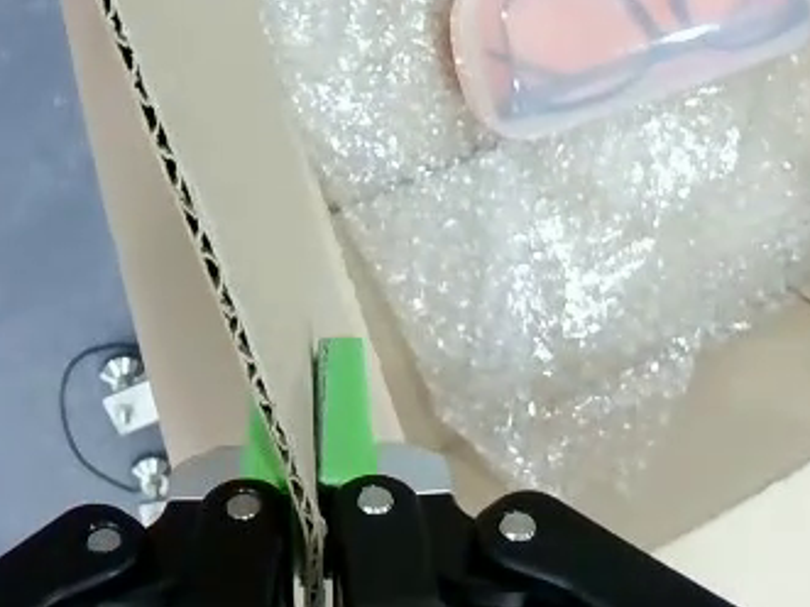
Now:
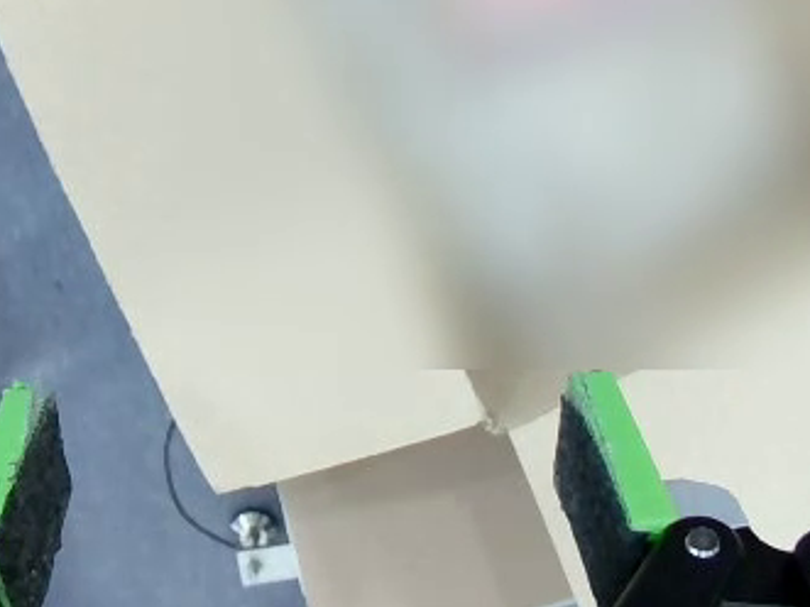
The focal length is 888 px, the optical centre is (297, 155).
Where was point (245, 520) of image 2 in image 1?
[146, 467]
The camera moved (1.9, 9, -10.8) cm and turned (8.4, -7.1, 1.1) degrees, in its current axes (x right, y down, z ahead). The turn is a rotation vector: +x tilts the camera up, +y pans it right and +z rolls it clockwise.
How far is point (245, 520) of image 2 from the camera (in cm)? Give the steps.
In image 1: (146, 467)
Lens distortion: too large to triangulate
Estimated depth: about 136.7 cm
